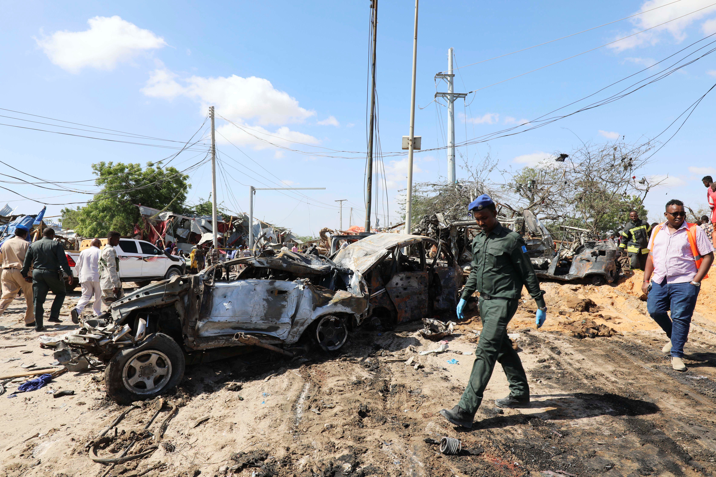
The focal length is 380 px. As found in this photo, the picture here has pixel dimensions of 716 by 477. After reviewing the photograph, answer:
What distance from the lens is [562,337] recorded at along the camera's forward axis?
606cm

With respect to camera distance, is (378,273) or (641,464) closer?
(641,464)

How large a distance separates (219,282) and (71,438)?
207 centimetres

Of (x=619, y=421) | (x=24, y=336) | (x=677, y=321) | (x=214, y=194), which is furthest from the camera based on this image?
(x=214, y=194)

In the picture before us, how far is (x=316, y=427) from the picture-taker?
3434mm

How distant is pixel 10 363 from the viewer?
5.41 metres

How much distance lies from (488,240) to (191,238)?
23739 millimetres

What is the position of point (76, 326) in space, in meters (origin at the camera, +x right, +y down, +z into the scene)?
(-5.41, 1.69, 7.39)

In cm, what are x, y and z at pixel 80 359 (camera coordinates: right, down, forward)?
(-313, 137, 434)

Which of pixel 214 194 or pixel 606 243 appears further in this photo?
pixel 214 194

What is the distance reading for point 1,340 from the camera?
21.2ft

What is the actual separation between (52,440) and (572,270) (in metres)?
10.5

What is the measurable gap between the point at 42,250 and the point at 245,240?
19886 millimetres

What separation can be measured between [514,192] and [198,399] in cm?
1796

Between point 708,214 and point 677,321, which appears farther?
point 708,214

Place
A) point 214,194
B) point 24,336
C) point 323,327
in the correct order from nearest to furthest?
1. point 323,327
2. point 24,336
3. point 214,194

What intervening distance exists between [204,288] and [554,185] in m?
17.0

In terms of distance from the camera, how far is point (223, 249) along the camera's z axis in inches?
819

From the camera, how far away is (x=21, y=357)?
5.68m

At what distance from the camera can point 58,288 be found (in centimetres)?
727

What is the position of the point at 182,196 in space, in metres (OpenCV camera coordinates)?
(-11.97, -2.89, 26.33)

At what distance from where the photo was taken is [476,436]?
312 cm

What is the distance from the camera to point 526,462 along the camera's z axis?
2771mm
